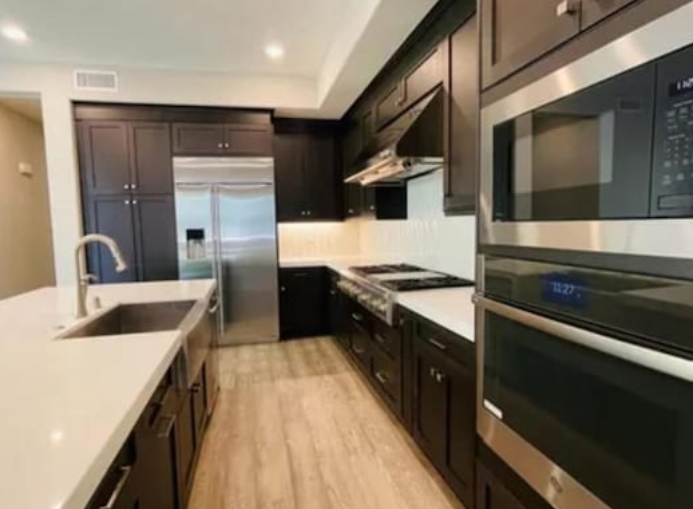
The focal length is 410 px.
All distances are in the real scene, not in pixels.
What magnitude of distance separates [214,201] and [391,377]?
2.64m

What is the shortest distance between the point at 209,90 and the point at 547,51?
369cm

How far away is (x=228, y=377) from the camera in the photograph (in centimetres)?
350

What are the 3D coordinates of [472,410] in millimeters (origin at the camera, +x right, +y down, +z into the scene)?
(481, 597, 1608)

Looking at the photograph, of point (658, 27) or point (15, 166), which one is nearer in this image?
point (658, 27)

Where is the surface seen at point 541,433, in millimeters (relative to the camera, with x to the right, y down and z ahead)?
(546, 504, 1195)

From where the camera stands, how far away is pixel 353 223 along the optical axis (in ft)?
16.9

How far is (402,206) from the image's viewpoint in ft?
12.1

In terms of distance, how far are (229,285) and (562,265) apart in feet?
12.1

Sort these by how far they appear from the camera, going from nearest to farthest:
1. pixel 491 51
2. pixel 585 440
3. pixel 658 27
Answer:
pixel 658 27 → pixel 585 440 → pixel 491 51

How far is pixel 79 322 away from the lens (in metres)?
1.69

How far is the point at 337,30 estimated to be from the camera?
3.17 metres

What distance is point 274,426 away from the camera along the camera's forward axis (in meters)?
2.65

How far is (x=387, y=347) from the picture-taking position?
102 inches

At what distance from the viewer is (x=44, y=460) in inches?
25.6

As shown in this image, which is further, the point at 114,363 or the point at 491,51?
the point at 491,51

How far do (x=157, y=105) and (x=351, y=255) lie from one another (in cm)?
268

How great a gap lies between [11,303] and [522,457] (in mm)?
2490

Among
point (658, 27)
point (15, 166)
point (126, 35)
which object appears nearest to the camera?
point (658, 27)

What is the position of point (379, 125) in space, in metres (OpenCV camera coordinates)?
(0.26, -1.06, 3.38)

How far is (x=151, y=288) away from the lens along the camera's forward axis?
8.70 feet

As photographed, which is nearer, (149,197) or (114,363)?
(114,363)

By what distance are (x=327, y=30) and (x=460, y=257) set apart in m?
2.05
